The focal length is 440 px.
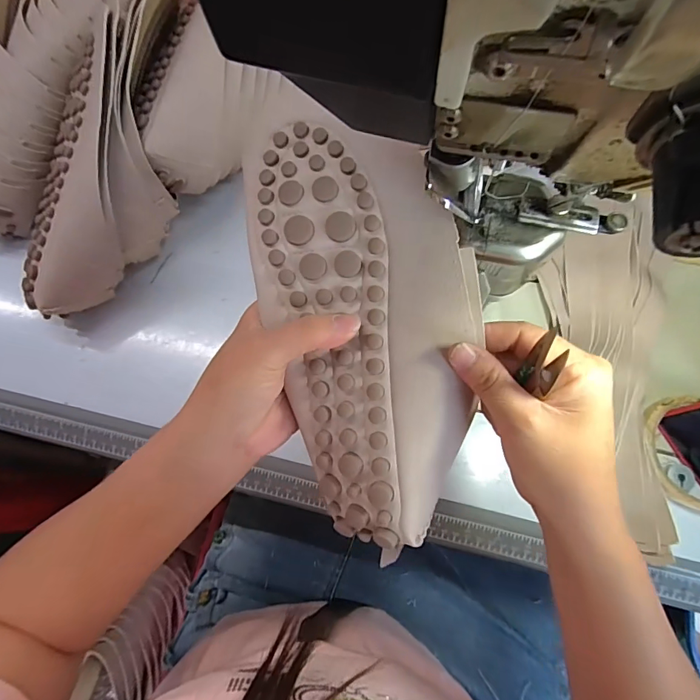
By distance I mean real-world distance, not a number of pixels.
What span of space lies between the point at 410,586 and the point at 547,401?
0.34 metres

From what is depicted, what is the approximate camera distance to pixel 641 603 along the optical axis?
21.7 cm

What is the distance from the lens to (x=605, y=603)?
223 mm

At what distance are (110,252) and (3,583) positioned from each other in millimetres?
258

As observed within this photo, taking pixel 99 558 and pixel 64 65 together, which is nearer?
pixel 99 558

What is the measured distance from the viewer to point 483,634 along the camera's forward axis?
447 millimetres

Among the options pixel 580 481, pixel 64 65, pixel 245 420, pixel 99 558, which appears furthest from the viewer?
pixel 64 65

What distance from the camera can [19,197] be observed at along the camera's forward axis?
439mm

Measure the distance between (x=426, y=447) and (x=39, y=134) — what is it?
478 mm

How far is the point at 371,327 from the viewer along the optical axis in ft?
0.78

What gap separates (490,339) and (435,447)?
6.5 cm

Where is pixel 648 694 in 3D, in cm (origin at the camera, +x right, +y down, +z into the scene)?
(16.2, 18.7, 23.7)

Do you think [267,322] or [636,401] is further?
[636,401]

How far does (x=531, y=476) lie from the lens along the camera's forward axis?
0.21 m

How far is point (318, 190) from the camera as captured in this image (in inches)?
9.80

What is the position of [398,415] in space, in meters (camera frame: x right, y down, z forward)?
(0.026, 0.034, 0.232)

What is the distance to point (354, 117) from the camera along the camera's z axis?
0.17 m

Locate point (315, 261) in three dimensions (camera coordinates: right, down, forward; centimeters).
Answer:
(-1.9, -5.0, 24.4)

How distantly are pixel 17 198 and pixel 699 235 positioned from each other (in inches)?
21.46

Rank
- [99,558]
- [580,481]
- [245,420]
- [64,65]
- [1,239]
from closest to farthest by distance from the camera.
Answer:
[580,481], [245,420], [99,558], [64,65], [1,239]

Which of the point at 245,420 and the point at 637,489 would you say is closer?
the point at 245,420

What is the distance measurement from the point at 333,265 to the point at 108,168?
0.25 metres

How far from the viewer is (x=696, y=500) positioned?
0.35 metres
